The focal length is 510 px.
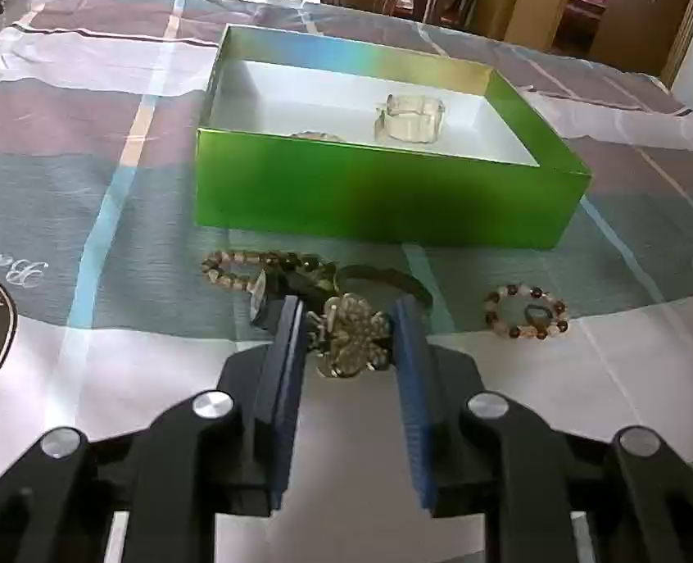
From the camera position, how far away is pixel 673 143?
0.646 metres

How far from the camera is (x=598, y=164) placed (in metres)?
0.526

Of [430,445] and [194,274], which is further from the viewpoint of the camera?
[194,274]

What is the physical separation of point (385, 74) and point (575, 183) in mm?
223

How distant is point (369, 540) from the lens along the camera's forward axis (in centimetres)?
20.1

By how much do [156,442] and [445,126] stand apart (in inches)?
18.92

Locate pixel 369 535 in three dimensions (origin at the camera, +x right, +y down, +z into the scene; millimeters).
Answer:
(10, 113, 203)

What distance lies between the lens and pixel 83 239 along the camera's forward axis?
0.283 m

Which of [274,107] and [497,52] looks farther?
[497,52]

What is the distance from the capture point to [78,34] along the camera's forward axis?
49.2cm

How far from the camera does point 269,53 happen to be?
0.427m

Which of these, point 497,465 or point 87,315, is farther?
point 87,315

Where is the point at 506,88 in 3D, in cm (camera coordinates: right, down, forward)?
(15.6, -18.1, 44.4)

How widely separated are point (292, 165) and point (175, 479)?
246 mm

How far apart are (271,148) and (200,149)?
42 millimetres

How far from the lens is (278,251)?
1.041 feet

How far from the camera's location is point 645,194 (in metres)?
0.498
